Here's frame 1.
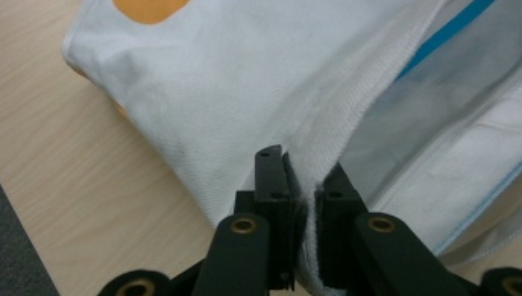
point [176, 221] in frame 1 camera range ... 25 centimetres
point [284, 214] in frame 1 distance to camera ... 8 centimetres
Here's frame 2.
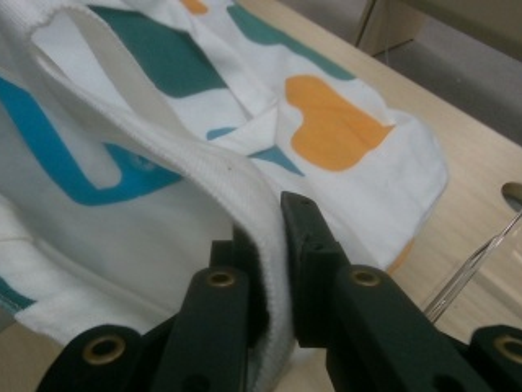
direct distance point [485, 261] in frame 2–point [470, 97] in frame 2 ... 172 centimetres
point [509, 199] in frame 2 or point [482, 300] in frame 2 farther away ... point [509, 199] in frame 2
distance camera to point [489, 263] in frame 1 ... 21 centimetres
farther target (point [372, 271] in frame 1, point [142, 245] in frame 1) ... point [142, 245] in frame 1
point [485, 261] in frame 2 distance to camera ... 31 centimetres
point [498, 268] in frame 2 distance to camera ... 31 centimetres
